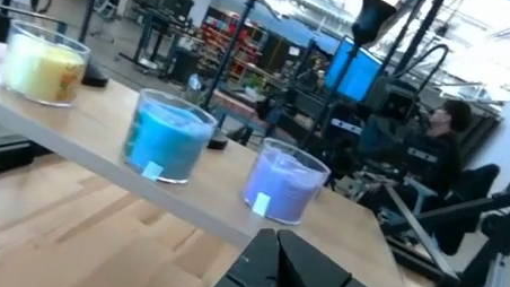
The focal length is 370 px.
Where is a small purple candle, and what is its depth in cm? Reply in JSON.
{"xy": [288, 176], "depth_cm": 25.0}
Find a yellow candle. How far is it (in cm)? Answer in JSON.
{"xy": [42, 72], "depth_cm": 25.4}
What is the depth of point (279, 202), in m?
0.26
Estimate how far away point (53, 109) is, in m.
0.27
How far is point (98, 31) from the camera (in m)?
4.40
